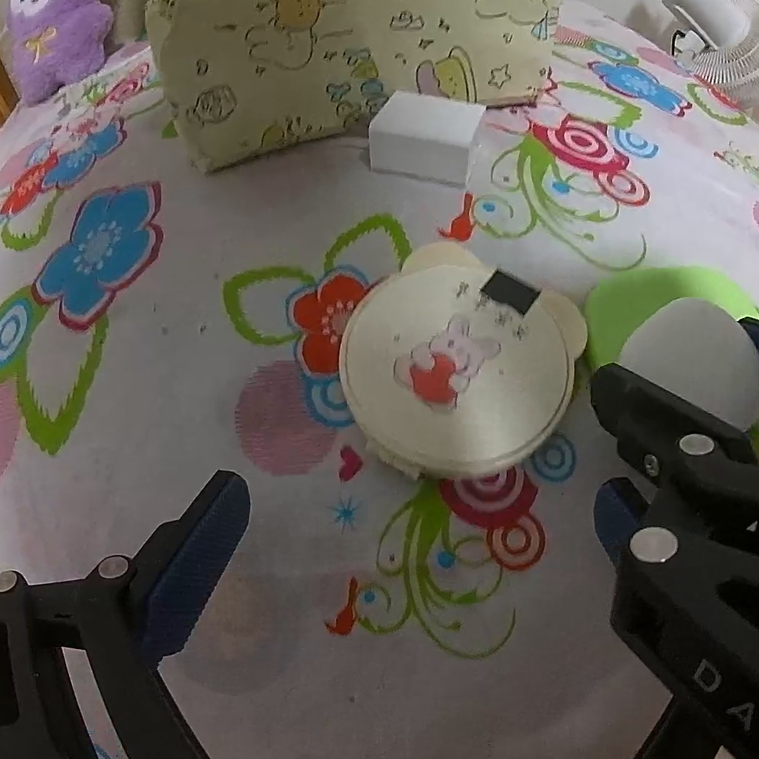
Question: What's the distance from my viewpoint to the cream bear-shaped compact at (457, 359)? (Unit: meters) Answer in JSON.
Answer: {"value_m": 0.135}

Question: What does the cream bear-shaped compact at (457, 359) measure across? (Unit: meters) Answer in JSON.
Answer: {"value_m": 0.073}

